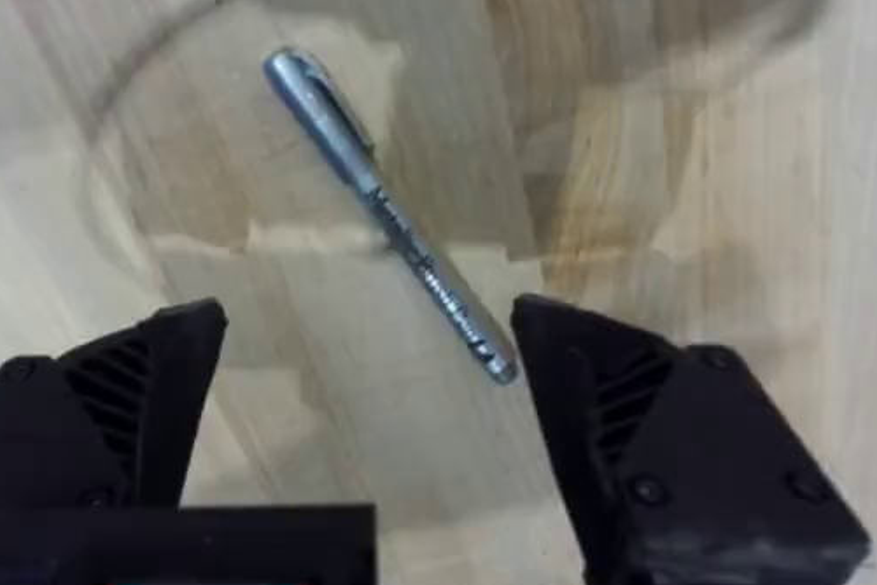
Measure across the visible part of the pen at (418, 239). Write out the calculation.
True size ≈ 14.0 cm
Edge pixels: (277, 51), (518, 372)
Size in the image = √((518 - 277)² + (372 - 51)²) = 401 px
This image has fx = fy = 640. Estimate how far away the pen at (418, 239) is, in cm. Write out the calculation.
Depth = focal length · true size / size in the image = 640 · 14.0 / 401 = 22.3 cm
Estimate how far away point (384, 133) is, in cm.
20.6
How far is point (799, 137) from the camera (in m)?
0.20
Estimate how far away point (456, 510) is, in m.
0.28
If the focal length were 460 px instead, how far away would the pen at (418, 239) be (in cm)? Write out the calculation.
Depth = focal length · true size / size in the image = 460 · 14.0 / 401 = 16.1 cm
